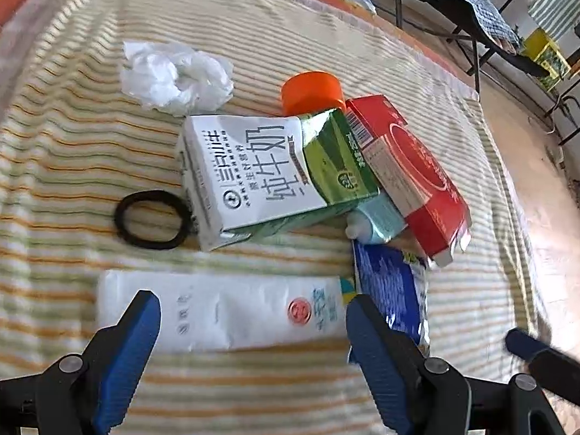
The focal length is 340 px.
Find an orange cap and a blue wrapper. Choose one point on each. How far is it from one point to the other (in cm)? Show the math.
Orange cap: pixel (311, 90), depth ≈ 21.4 cm
Blue wrapper: pixel (389, 298), depth ≈ 18.1 cm
Gap in the image plane ≈ 13.9 cm
Depth gap = 21.4 - 18.1 = 3.3 cm
Distance = √(gap in the image plane² + depth gap²) = √(13.9² + 3.3²) = 14.3 cm
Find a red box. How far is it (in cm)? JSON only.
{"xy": [411, 172], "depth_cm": 23.1}
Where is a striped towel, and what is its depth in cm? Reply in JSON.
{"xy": [249, 402], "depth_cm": 15.7}
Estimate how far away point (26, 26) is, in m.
0.207
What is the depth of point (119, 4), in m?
0.245
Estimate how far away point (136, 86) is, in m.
0.167
